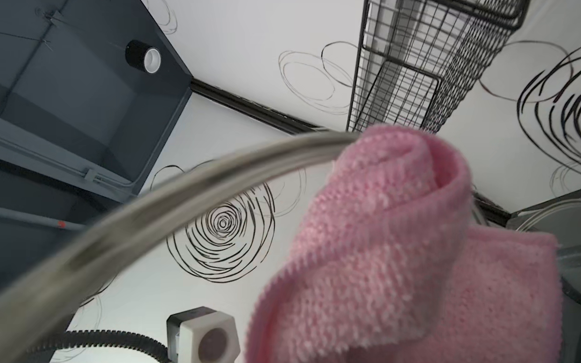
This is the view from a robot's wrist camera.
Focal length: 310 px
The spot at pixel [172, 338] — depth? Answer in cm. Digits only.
21.6
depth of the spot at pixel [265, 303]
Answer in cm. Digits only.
8.1
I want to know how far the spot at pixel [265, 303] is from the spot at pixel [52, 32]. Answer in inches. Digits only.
126.5
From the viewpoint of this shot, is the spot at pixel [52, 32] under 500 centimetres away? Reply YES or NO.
YES
